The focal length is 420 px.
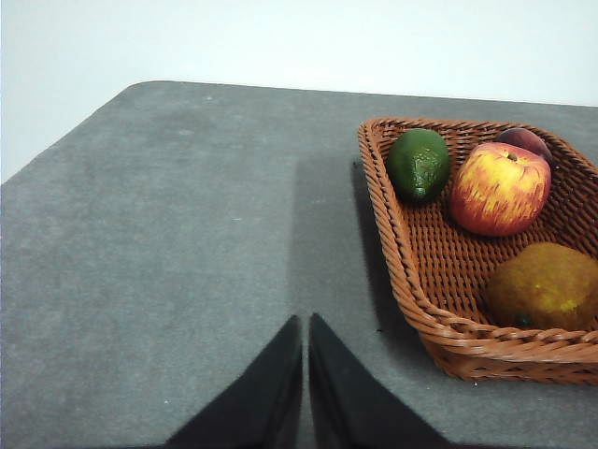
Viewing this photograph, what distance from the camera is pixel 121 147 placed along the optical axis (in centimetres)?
47.4

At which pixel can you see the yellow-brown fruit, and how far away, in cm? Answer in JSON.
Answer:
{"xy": [544, 285], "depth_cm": 24.0}

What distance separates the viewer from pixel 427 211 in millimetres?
378

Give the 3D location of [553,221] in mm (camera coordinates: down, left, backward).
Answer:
(-3, -213, -368)

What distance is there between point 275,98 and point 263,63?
6.3 centimetres

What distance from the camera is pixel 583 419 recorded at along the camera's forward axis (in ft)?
0.753

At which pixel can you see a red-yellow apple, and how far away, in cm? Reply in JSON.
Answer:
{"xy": [500, 187], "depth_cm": 31.1}

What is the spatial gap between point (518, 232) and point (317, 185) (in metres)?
0.188

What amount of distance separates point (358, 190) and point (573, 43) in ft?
1.641

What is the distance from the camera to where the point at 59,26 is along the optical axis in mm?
633

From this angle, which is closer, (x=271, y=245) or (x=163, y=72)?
(x=271, y=245)

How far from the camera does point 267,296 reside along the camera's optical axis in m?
0.291

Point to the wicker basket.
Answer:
(420,282)

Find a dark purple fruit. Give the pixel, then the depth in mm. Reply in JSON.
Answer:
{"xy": [525, 140], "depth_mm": 367}

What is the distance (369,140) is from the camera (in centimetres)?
37.9

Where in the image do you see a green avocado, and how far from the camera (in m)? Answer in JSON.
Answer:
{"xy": [420, 164], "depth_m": 0.357}

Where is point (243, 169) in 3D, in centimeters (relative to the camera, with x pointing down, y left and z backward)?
(-5.8, 6.6, -44.7)

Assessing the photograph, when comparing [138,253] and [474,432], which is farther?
[138,253]

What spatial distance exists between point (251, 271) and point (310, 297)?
0.163 ft

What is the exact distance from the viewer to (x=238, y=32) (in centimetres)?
64.3

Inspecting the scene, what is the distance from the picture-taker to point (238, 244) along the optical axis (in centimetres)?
33.8

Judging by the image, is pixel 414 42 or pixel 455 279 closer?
pixel 455 279
